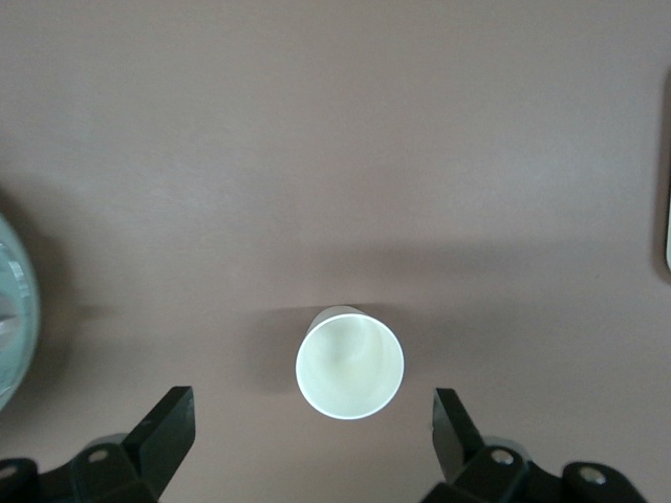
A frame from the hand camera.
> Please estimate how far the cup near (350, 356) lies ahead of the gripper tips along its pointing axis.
About 197 mm
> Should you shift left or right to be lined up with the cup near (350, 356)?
Right
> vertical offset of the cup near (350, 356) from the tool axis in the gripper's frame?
Down: 45 mm
